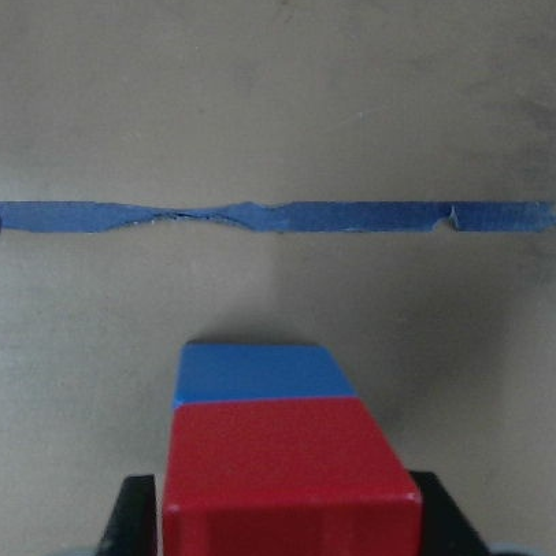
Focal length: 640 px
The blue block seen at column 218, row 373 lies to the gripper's left.
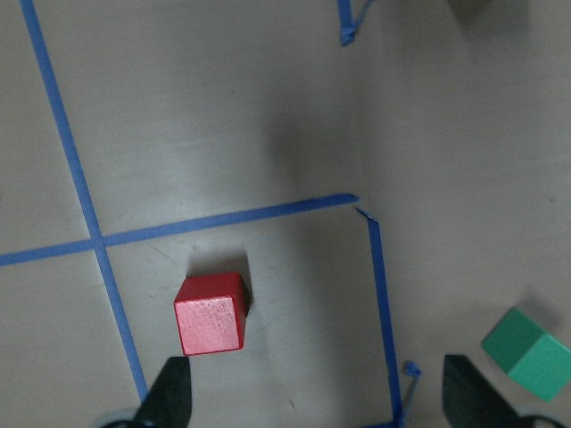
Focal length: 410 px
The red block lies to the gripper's left.
